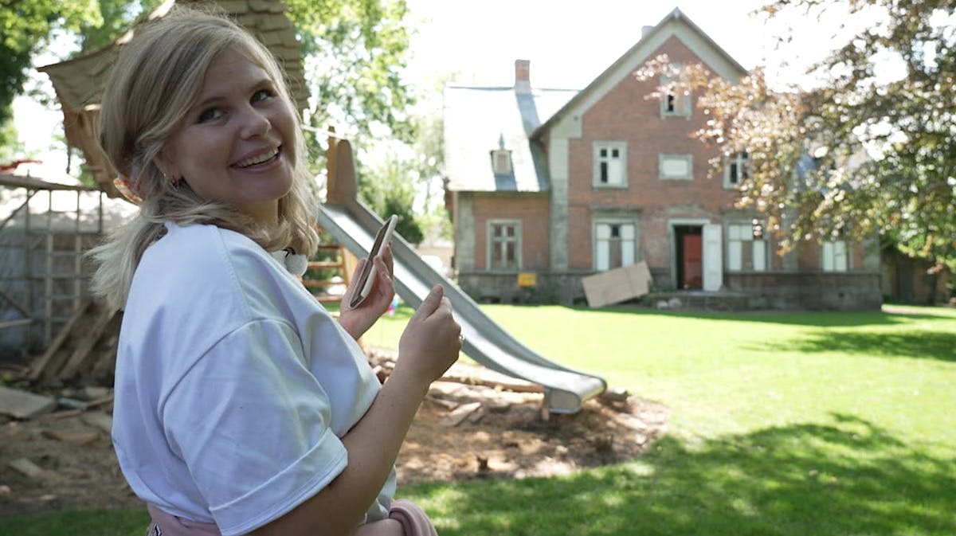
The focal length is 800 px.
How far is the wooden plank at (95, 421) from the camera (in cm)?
769.1
